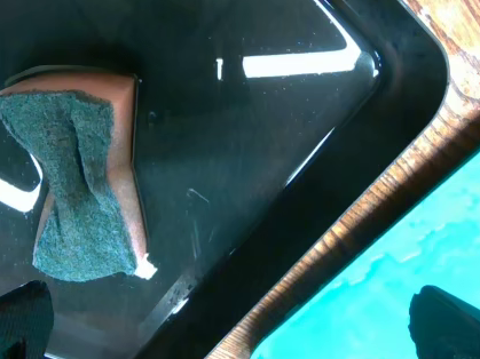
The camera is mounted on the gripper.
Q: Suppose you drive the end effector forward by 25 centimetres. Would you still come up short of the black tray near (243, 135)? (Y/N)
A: N
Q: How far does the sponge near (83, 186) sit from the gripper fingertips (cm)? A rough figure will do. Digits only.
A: 9
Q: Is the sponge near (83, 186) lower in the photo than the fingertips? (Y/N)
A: N
